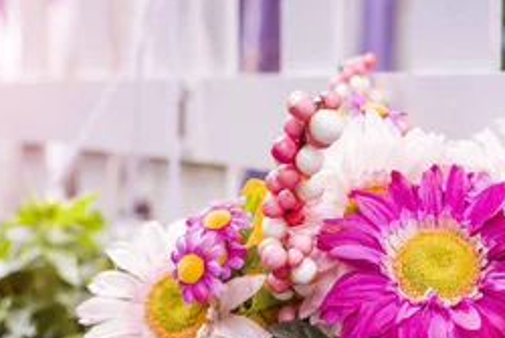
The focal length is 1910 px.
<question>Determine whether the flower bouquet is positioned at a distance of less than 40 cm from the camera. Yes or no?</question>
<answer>No.</answer>
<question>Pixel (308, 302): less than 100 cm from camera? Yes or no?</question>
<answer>Yes.</answer>
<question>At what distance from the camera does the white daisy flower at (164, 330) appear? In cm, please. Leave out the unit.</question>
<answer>79.2</answer>
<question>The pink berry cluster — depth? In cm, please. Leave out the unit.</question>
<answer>77.4</answer>
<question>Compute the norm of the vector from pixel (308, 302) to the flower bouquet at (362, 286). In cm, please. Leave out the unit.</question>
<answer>4.3</answer>
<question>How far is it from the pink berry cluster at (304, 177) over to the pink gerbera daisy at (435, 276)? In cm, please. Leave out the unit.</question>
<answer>7.1</answer>
